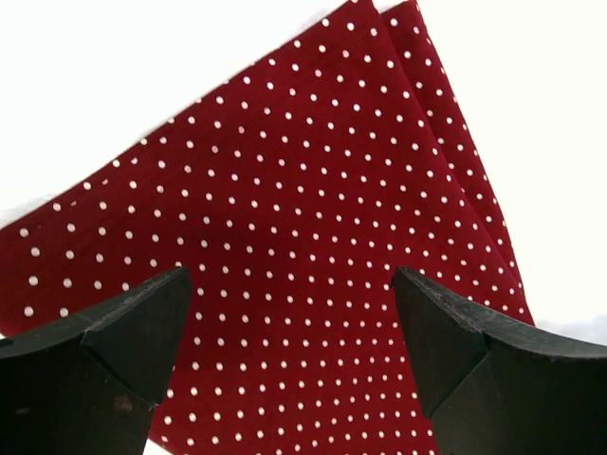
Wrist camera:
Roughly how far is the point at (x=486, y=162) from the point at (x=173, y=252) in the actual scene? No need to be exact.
21 cm
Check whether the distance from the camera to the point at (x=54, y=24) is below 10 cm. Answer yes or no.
no
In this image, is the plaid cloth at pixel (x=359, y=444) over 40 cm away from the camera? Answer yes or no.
I can't see the plaid cloth here.
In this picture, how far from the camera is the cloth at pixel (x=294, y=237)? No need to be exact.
I'd estimate 20 cm.
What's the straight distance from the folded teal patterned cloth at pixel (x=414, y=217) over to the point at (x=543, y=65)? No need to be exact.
I can't tell, because I don't see any folded teal patterned cloth.
